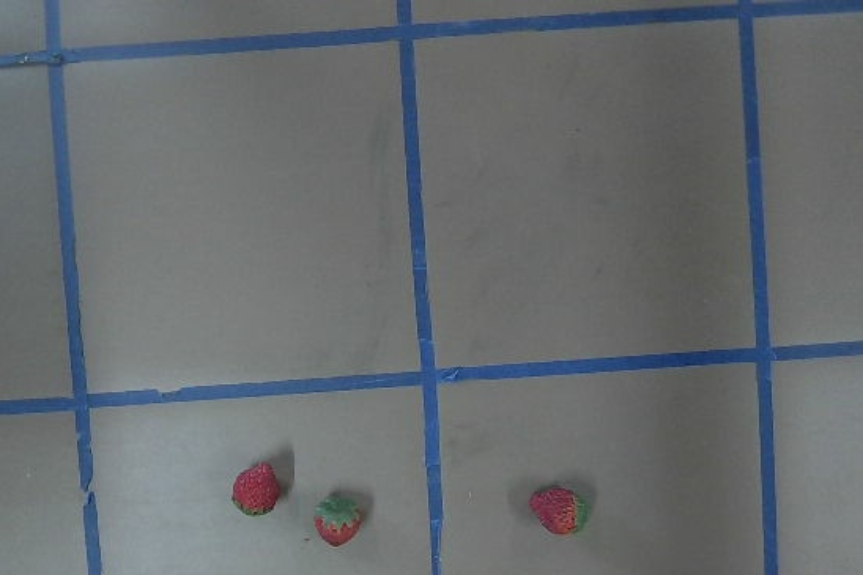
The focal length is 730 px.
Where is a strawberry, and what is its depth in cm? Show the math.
Location: (255, 487)
Endpoints: (245, 470), (266, 512)
Size in the image = √((266 - 245)² + (512 - 470)²) = 47 px
Physical size ≈ 3.2 cm
Distance from the camera = focal length · physical size / size in the image = 730 · 3.2 / 47 = 49.7 cm
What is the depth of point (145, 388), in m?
0.51
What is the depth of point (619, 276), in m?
0.51
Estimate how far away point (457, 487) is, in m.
0.52
